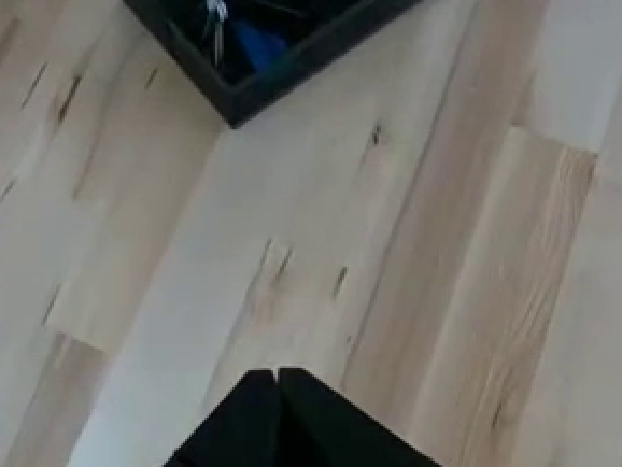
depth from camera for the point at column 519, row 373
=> ~32.2 centimeters
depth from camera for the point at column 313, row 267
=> ~33.2 centimeters
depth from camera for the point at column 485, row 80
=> ~37.5 centimeters
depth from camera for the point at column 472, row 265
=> ~33.8 centimeters
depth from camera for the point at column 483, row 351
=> ~32.4 centimeters
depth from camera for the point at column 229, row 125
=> ~35.5 centimeters
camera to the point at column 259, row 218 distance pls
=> ~33.9 centimeters
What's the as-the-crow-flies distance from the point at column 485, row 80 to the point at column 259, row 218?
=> ~13.8 centimeters
